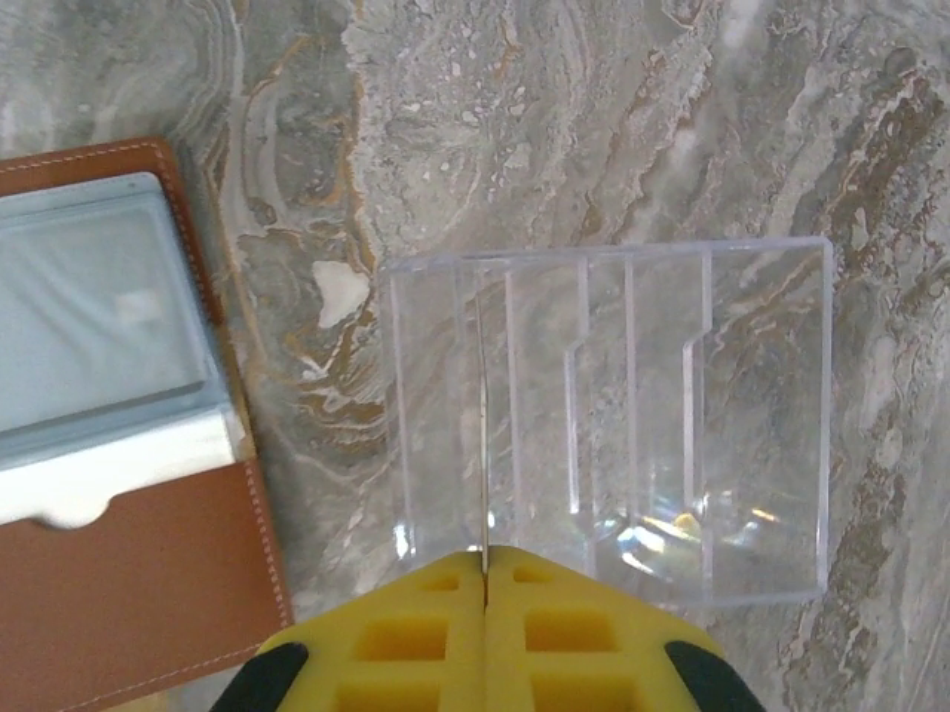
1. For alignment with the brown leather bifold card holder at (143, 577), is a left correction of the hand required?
yes
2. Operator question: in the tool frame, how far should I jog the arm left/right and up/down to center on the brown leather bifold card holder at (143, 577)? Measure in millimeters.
101 mm to the left; 62 mm down.
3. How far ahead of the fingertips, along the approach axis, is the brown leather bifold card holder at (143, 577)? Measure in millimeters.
Roughly 59 mm.
